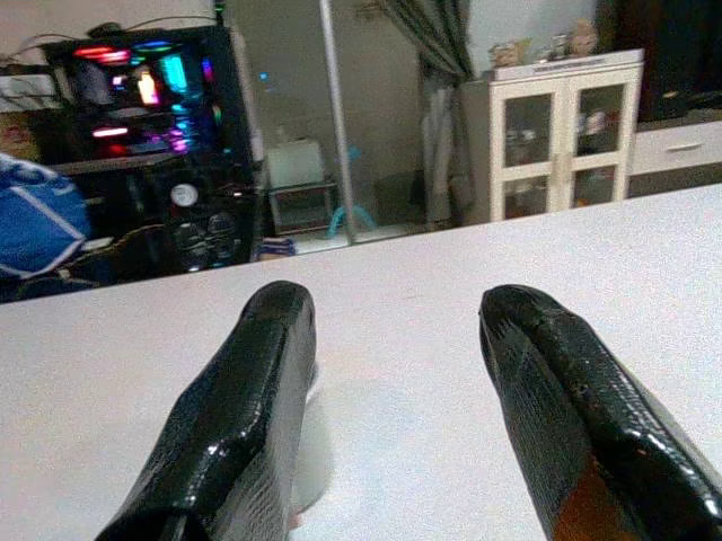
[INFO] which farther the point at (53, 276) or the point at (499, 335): the point at (53, 276)
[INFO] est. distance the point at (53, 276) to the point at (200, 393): 82.0 centimetres
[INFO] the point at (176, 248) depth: 78.6 centimetres
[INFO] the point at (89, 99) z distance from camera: 106.4 centimetres
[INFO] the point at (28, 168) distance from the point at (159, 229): 23.4 centimetres
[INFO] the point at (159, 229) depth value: 92.0 centimetres
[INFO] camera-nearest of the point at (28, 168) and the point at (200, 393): the point at (200, 393)
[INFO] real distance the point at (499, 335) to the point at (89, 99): 124.3 centimetres
